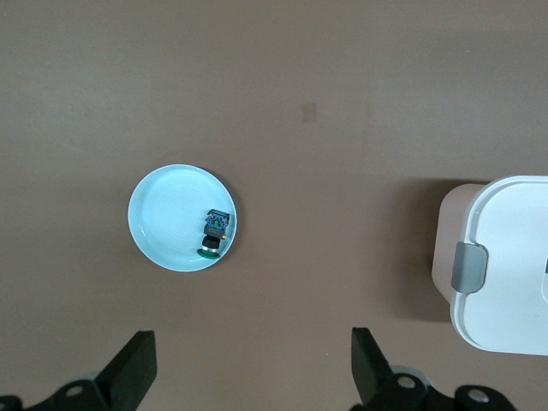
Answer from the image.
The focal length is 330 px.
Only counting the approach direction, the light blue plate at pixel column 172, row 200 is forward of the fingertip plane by 0.41 m.
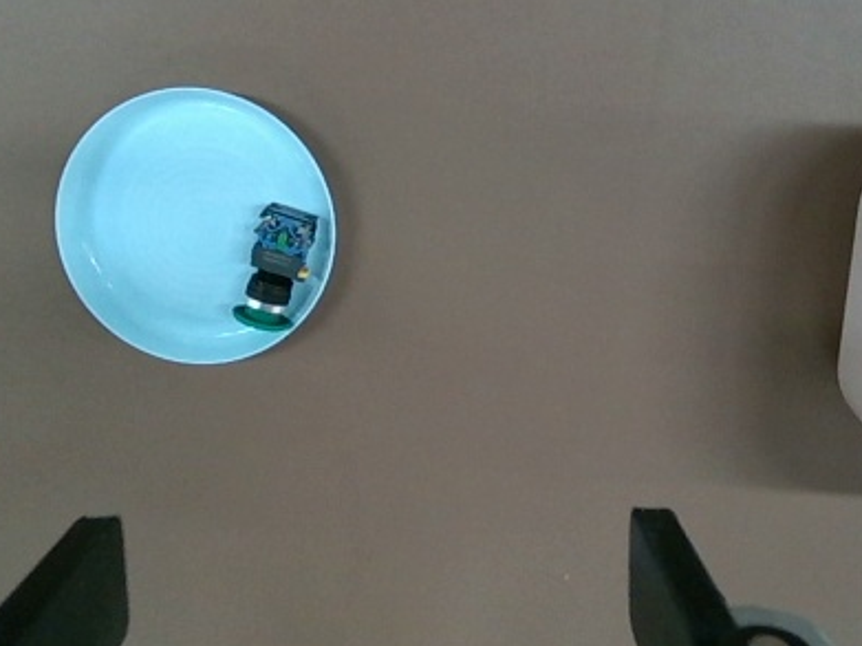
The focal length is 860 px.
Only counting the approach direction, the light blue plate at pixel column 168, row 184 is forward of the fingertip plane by 0.41 m.
